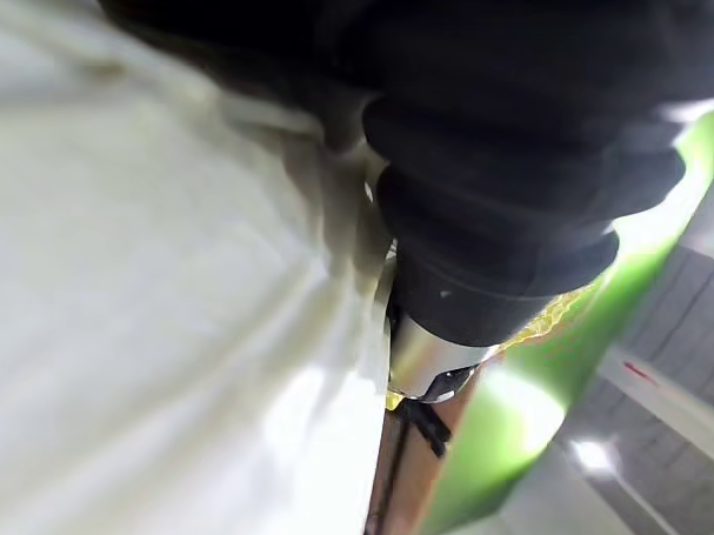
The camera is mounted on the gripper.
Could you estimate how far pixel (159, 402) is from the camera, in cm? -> 11.7
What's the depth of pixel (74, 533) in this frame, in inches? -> 3.7
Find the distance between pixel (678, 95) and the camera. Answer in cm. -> 7.6
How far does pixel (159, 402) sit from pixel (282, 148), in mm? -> 110
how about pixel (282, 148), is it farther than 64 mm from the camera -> Yep.
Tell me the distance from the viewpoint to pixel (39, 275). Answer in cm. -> 10.7
